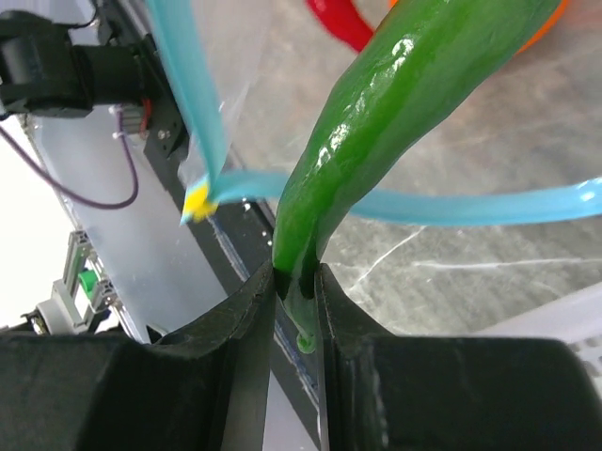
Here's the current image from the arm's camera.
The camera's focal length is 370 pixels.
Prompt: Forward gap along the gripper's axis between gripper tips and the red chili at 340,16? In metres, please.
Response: About 0.094 m, forward only.

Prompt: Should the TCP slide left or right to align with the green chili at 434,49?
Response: Hmm, right.

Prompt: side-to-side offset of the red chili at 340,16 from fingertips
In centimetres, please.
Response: Probably 1.9 cm to the right.

